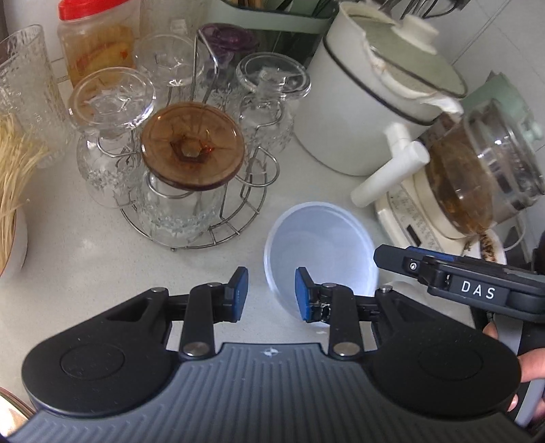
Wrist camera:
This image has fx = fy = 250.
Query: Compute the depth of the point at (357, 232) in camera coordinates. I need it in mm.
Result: 257 mm
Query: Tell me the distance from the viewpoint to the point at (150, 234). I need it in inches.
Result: 9.0 in
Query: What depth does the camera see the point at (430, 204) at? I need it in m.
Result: 0.303 m
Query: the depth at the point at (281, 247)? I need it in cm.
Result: 25.8 cm
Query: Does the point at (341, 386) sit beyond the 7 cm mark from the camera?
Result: no
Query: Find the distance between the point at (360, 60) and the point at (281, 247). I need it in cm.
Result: 20.2 cm
